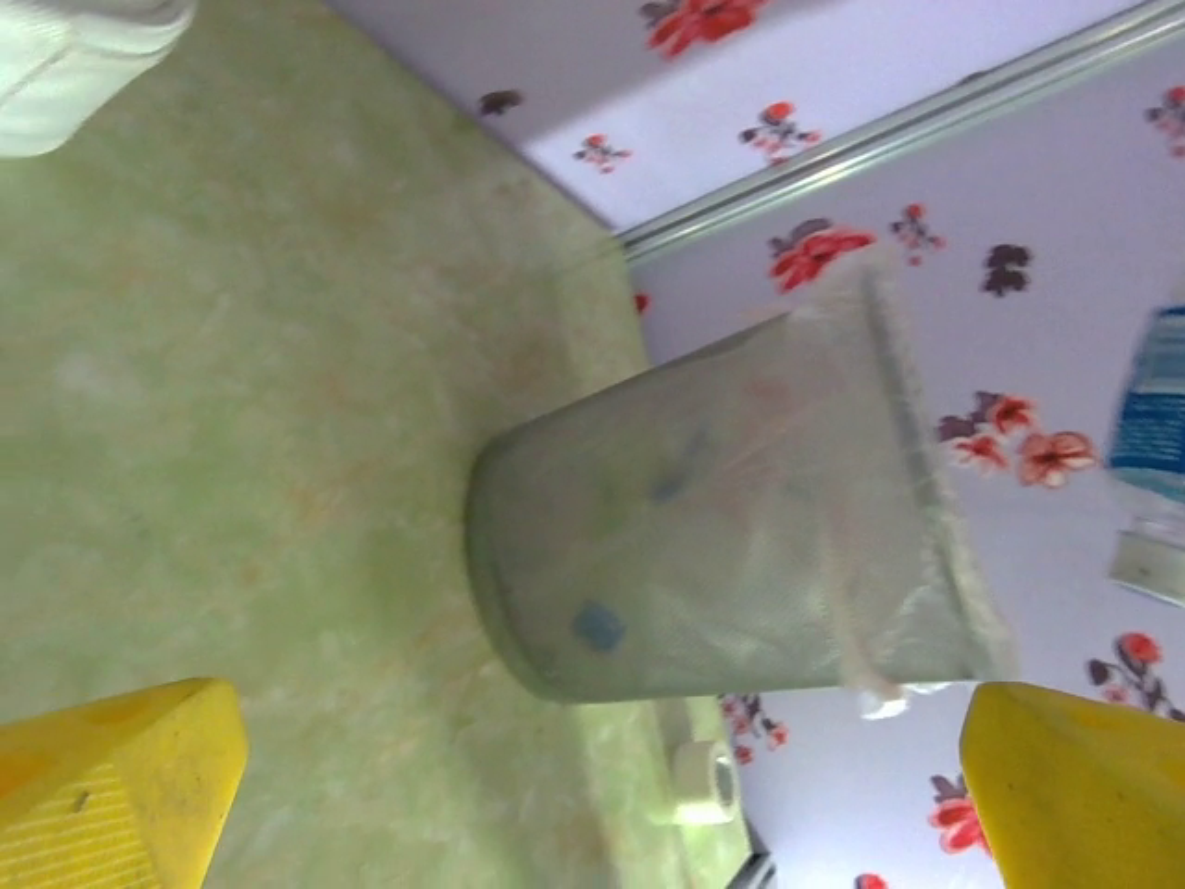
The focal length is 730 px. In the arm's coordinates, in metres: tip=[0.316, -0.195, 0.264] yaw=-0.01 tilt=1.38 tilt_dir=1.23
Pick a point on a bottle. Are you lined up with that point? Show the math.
Bottle: at (1145, 462)
Going straight down, the gripper lands: left of the image
Offset right in the image: about 0.242 m
Offset up in the image: about 0.150 m
Image right, in the arm's axes = (cos(yaw), sin(yaw)) = (cos(-0.01), sin(-0.01)) = (1.000, -0.010)
Image up, in the arm's axes = (-sin(yaw), cos(yaw)) = (0.010, 1.000)
Move = offset right * image right + offset up * image up = 0.242 * (1.000, -0.010) + 0.150 * (0.010, 1.000) = (0.243, 0.148) m
Goal = tip + move = (0.316, -0.195) + (0.243, 0.148) = (0.559, -0.047) m
Distance to move = sqrt(0.243^2 + 0.148^2) = 0.285 m
Lined up (within 0.02 m)? 0.285 >= 0.02, so no
